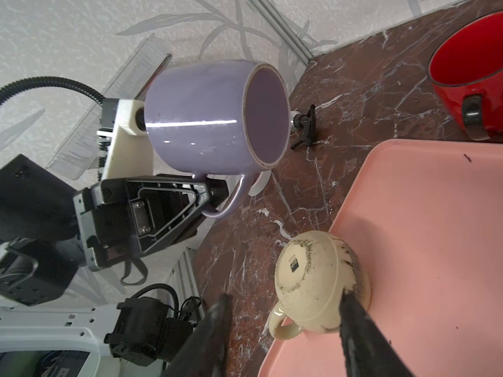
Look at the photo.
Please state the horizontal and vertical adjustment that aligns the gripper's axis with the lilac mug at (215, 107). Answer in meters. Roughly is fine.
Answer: left: 0.04, up: 0.05
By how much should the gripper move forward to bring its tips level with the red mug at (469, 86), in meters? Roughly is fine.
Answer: 0.17
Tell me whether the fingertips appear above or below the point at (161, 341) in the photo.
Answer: above
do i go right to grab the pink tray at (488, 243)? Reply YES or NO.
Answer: YES
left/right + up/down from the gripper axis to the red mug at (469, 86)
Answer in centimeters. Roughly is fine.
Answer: right: 18, up: 5
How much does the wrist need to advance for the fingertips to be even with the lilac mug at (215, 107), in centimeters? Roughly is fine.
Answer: 9
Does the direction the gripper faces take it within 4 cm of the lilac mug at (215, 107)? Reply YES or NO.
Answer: NO
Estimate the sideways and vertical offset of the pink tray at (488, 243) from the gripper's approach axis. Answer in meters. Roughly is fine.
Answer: right: 0.19, down: 0.07
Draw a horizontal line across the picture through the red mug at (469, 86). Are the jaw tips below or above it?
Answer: below
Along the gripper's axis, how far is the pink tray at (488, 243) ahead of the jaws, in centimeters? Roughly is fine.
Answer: 10
